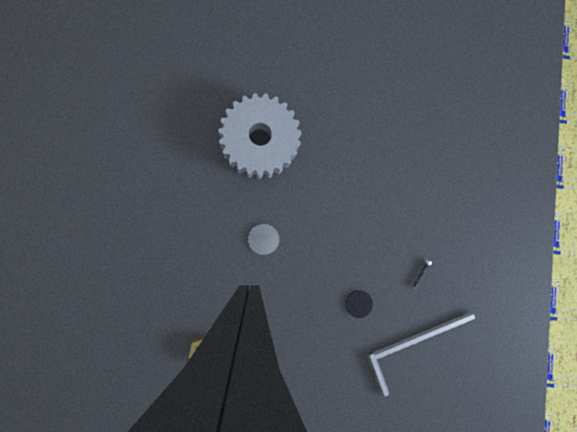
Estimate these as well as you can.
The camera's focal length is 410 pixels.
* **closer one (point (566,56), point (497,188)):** Point (497,188)
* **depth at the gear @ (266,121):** 24.9 cm
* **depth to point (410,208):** 27.6 cm
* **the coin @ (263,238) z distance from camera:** 26.4 cm
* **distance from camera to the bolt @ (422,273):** 27.2 cm
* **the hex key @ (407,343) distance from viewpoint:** 26.9 cm
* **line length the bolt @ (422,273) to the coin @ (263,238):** 10.8 cm
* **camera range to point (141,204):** 25.9 cm
